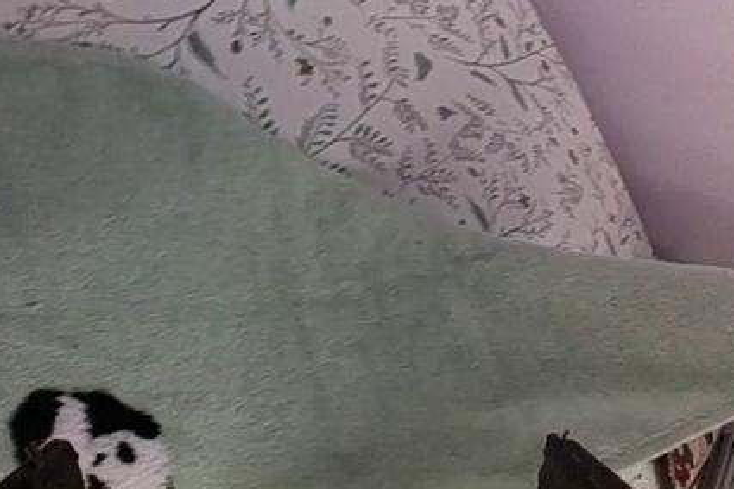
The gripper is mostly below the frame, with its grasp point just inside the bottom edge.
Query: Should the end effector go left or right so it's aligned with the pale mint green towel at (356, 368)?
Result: Right, that's it.
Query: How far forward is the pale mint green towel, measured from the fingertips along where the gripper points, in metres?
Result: 0.157 m from the fingertips.
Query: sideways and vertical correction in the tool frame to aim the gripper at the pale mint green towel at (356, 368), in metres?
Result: Go 0.022 m right and 0.123 m down.
